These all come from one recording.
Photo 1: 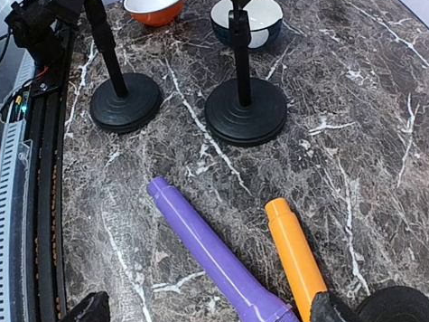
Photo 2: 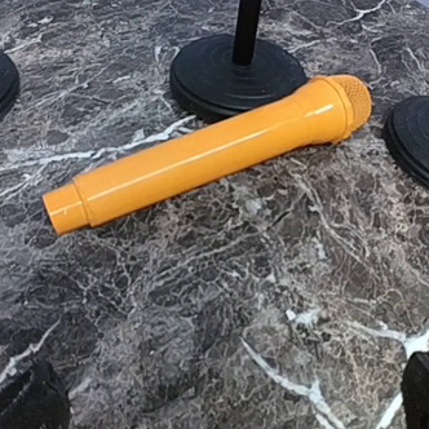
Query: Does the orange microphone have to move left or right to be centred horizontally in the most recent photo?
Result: left
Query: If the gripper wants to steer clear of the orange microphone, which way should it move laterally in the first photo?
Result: left
